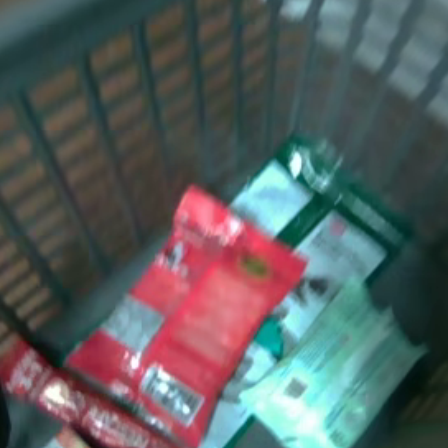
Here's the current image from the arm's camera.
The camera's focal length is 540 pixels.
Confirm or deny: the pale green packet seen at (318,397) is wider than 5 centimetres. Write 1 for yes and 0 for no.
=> 1
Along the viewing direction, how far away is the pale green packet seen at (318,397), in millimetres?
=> 379 millimetres.
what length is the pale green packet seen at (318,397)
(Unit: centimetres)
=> 12 centimetres.
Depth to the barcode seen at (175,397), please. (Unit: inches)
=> 14 inches.
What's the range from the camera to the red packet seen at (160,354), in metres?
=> 0.37 metres.
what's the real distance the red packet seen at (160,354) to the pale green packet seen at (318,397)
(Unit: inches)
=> 5 inches.
